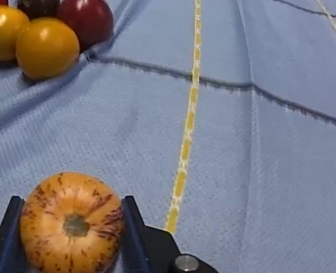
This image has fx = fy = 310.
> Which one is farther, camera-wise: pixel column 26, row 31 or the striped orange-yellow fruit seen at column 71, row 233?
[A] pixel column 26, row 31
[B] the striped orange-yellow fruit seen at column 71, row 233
[A] pixel column 26, row 31
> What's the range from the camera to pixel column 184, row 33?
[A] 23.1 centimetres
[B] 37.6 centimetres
[A] 23.1 centimetres
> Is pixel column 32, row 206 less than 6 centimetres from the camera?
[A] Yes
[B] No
[B] No
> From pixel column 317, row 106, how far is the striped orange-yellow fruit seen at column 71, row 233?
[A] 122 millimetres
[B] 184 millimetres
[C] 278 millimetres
[B] 184 millimetres
